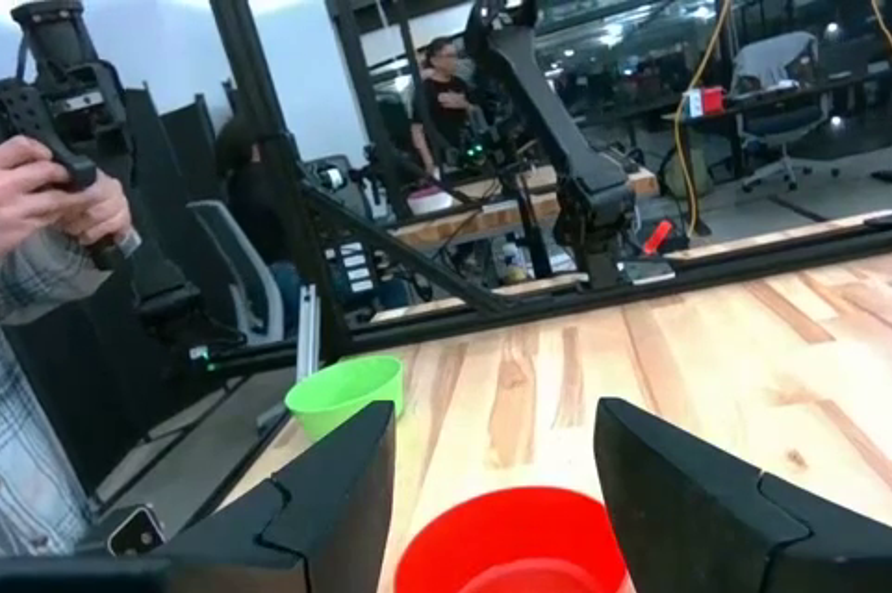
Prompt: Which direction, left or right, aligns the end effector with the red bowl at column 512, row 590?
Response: right

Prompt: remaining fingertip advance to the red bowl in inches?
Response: 6.9 inches

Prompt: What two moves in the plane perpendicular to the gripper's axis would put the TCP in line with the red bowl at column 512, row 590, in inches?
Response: 0.9 inches to the right, 8.0 inches down

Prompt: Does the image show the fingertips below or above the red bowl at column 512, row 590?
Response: above

